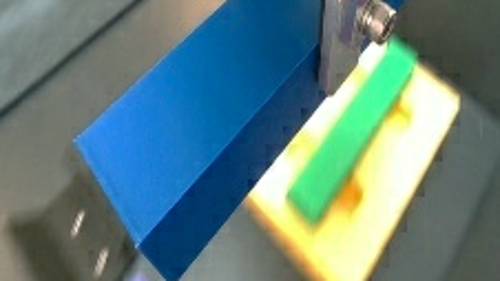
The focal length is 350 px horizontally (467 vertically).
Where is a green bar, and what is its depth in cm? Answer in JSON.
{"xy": [321, 180], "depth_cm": 34.8}
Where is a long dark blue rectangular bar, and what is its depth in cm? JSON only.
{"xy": [173, 155], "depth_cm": 10.3}
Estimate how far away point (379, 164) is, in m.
0.383
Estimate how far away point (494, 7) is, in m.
0.395
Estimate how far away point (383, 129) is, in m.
0.401
